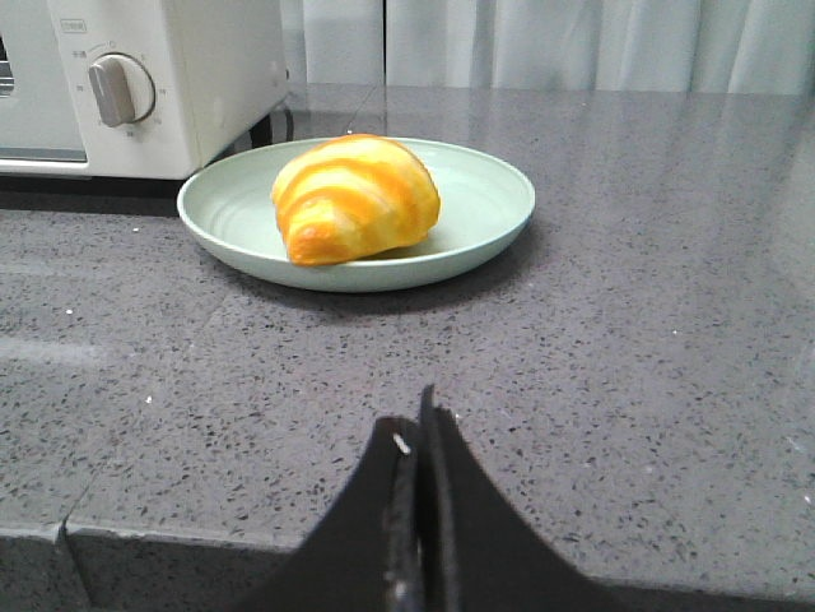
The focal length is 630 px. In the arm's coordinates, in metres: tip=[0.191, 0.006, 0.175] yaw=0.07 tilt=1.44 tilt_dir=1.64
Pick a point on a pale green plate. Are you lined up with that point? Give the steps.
Pale green plate: pixel (485, 191)
Where the gripper would land, going straight down: below the image
Offset right in the image: about 0.045 m
Offset up in the image: about 0.286 m
Image right, in the arm's axes = (cos(yaw), sin(yaw)) = (cos(0.07), sin(0.07)) = (0.998, 0.070)
Image up, in the arm's axes = (-sin(yaw), cos(yaw)) = (-0.070, 0.998)
Move = offset right * image right + offset up * image up = 0.045 * (0.998, 0.070) + 0.286 * (-0.070, 0.998) = (0.025, 0.289) m
Goal = tip + move = (0.191, 0.006) + (0.025, 0.289) = (0.216, 0.295) m
Length of the move = sqrt(0.025^2 + 0.289^2) = 0.290 m
Lined up (within 0.02 m)? 0.290 >= 0.02, so no
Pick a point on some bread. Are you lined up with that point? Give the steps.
Bread: pixel (354, 196)
Where the gripper would land, going straight down: below the image
Offset right in the image: about -0.026 m
Offset up in the image: about 0.171 m
Image right, in the arm's axes = (cos(yaw), sin(yaw)) = (cos(0.07), sin(0.07)) = (0.998, 0.070)
Image up, in the arm's axes = (-sin(yaw), cos(yaw)) = (-0.070, 0.998)
Move = offset right * image right + offset up * image up = -0.026 * (0.998, 0.070) + 0.171 * (-0.070, 0.998) = (-0.038, 0.169) m
Goal = tip + move = (0.191, 0.006) + (-0.038, 0.169) = (0.153, 0.175) m
Length of the move = sqrt((-0.038)^2 + 0.169^2) = 0.173 m
Lined up (within 0.02 m)? 0.173 >= 0.02, so no
